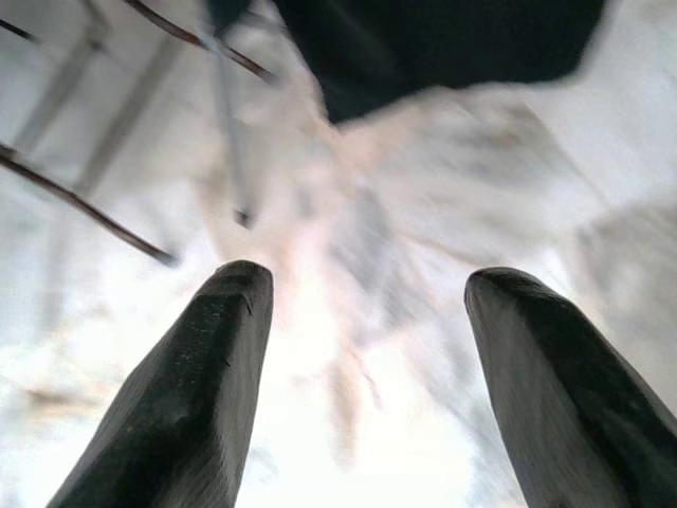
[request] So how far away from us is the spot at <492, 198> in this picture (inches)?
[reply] 30.6 inches
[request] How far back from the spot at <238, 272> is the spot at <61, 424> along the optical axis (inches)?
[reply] 30.2 inches
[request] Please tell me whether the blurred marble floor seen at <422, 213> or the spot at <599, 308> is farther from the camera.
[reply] The blurred marble floor seen at <422, 213>
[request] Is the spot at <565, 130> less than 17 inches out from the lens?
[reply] No
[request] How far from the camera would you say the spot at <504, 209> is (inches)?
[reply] 30.2 inches
